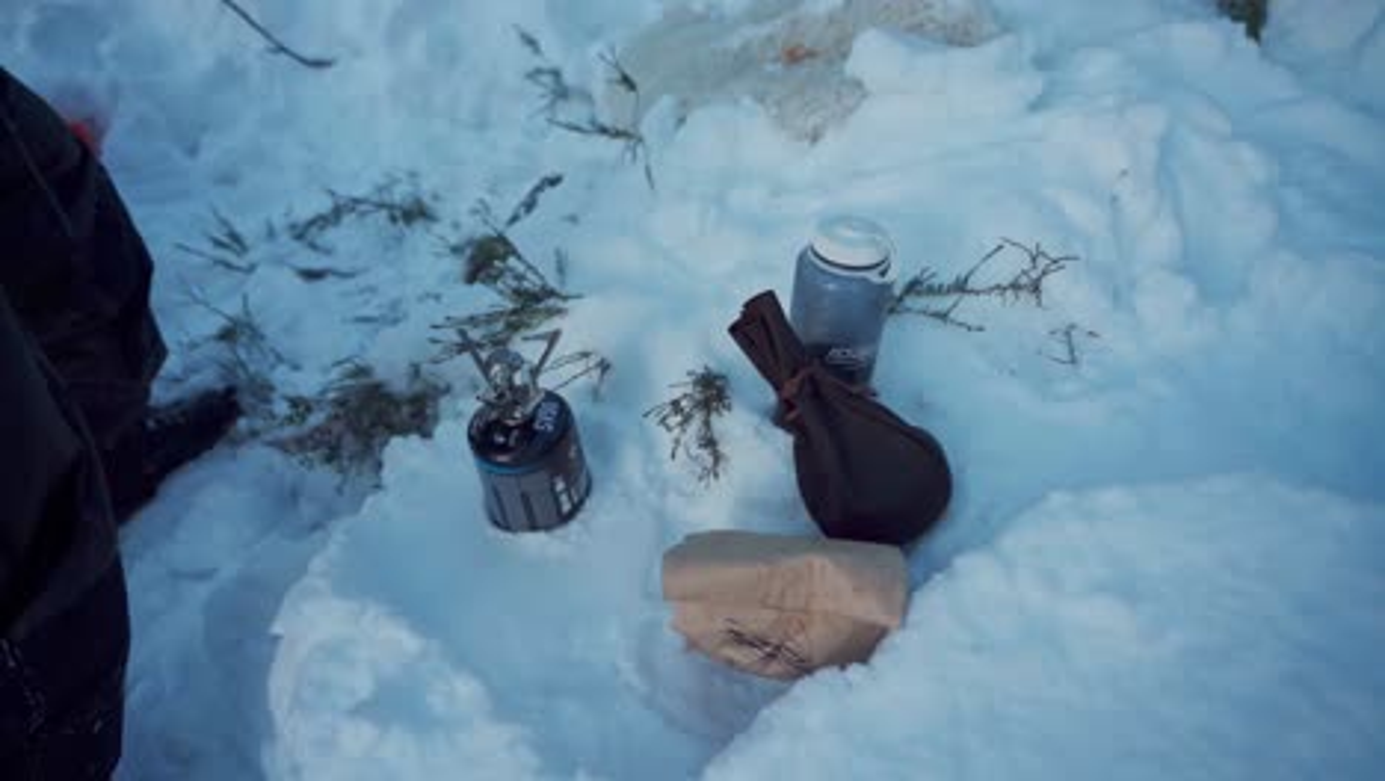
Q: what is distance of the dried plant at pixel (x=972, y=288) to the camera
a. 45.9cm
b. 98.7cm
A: b.
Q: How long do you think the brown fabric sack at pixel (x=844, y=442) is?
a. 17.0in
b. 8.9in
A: b.
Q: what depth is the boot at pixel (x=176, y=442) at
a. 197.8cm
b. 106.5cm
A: b.
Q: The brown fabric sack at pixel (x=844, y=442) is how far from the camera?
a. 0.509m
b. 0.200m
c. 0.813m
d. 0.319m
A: c.
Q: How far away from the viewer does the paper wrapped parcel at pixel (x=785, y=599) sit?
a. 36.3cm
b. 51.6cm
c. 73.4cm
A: c.
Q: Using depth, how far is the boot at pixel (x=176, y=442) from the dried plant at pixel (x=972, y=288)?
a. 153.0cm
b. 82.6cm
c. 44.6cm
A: b.
